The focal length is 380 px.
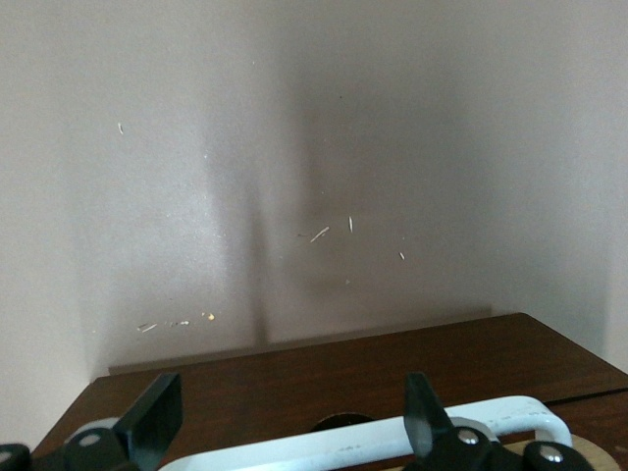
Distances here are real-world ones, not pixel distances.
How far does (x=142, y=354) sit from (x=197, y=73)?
0.666 feet

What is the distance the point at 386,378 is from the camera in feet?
0.787

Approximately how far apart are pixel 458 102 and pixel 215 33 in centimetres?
17.3

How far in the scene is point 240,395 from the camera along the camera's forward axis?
0.237 meters

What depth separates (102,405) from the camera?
24.0 centimetres

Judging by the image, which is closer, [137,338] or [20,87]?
[20,87]

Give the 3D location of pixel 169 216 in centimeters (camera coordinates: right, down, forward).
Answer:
(-10.2, -1.6, 26.2)

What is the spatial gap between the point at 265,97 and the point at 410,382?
0.200 meters

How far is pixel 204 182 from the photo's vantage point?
10.27 inches

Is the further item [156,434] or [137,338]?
[137,338]

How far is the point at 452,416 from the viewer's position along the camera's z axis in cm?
14.6

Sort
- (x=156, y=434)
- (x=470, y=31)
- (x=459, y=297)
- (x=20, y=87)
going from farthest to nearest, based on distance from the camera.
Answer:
1. (x=459, y=297)
2. (x=470, y=31)
3. (x=20, y=87)
4. (x=156, y=434)

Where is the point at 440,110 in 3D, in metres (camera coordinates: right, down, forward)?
(0.088, -0.093, 0.272)

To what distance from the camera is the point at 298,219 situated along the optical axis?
0.274 metres

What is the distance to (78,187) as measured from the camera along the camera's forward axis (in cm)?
25.1

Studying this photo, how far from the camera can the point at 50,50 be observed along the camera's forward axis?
233 mm

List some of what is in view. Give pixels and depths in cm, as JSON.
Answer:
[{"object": "white handle", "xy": [393, 441], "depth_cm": 13.9}]

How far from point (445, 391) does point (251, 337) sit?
0.142 metres
